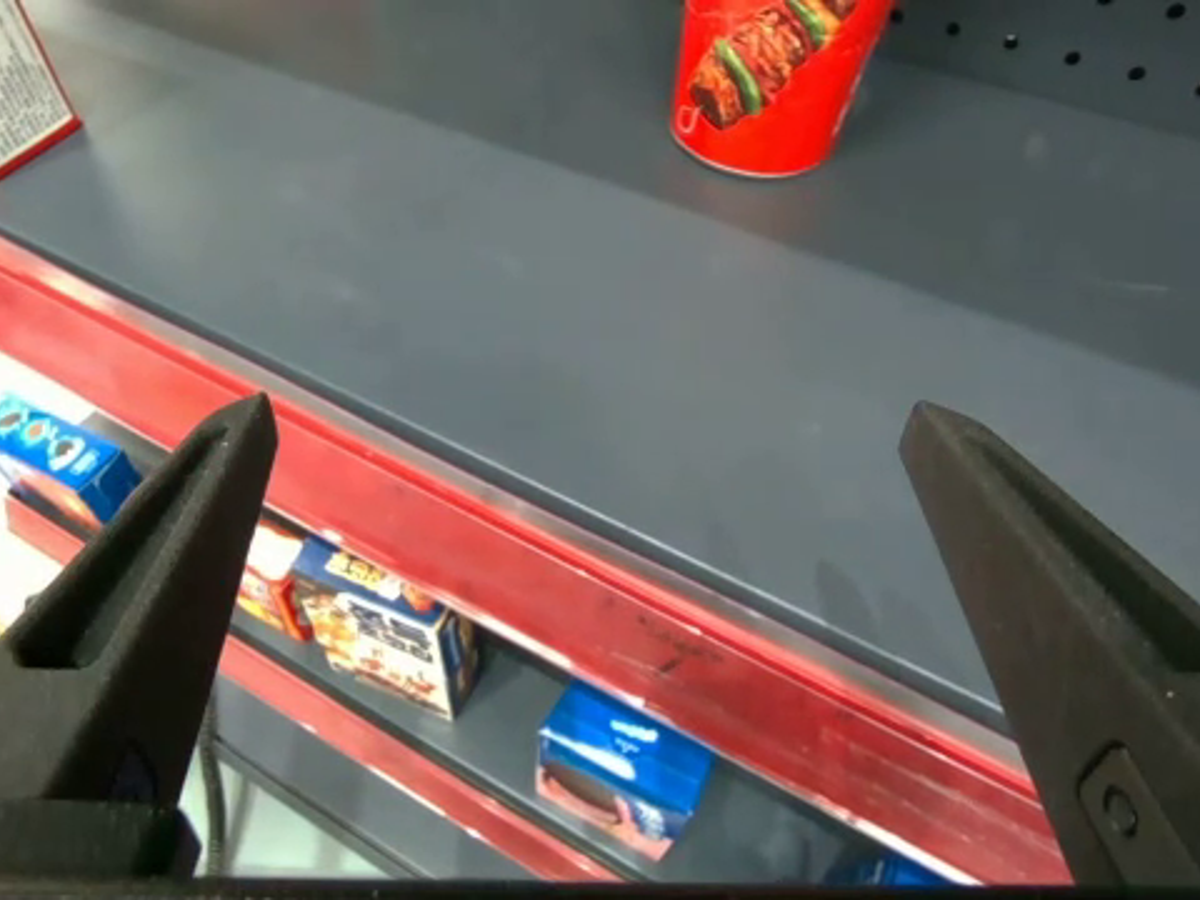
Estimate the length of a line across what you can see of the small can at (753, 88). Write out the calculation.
Real size ≈ 7.0 cm
Edges: (676, 88), (853, 88)
Apparent size = 853 − 676 = 177 px
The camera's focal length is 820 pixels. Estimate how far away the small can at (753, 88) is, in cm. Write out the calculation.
Distance = focal length × real size / apparent size = 820 × 7.0 / 177 = 32.4 cm
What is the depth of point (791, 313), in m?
0.305
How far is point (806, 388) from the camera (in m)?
0.285
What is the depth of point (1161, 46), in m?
0.350
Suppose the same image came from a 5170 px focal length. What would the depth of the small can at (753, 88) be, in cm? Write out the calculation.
Distance = focal length × real size / apparent size = 5170 × 7.0 / 177 = 204.5 cm
